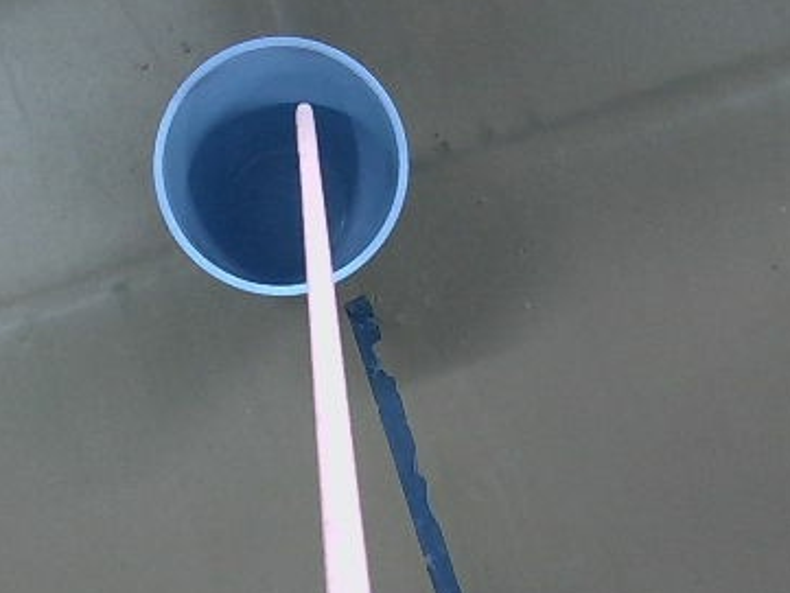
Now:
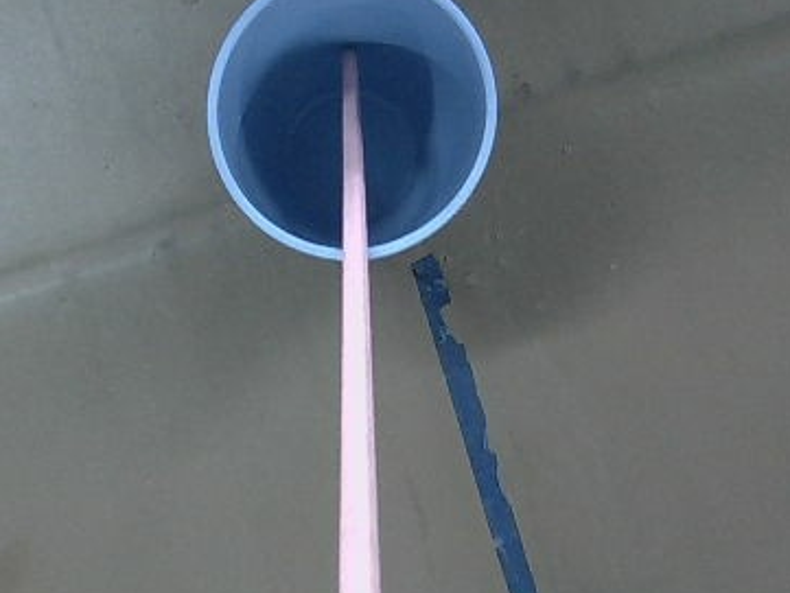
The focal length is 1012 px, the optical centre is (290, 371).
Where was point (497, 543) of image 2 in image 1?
[428, 560]
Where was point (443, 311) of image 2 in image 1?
[375, 347]
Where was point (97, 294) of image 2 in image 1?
[55, 334]
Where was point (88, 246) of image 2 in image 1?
[47, 289]
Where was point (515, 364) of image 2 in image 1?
[440, 394]
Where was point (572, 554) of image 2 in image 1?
[495, 568]
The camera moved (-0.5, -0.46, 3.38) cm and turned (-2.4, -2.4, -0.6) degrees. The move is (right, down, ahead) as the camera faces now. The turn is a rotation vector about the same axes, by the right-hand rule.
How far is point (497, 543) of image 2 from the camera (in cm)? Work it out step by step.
Match in image 1: (428, 560)
Lens distortion: small
With the camera's turn undone = (428, 560) rotated by (2.4, 2.4, 0.6) degrees = (469, 519)
Shift in x = 469 - 497 = -28 px
Pixels from centre = 469 - 290 = 179 px
Depth = (focal length · move right - pixels from centre · move ahead) / shift = (1012 · (-0.5) - 179 · 3.38) / (-28) = (-506 - 605.02) / (-28) = -1111.02 / (-28) = 39.7 cm
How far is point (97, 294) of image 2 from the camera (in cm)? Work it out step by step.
Match in image 1: (55, 334)
Lens distortion: small
With the camera's turn undone = (55, 334) rotated by (2.4, 2.4, 0.6) degrees = (99, 290)
Shift in y = 290 - 294 = -4 px, too small to triangulate
Depth by eye ≈ 39.0 cm
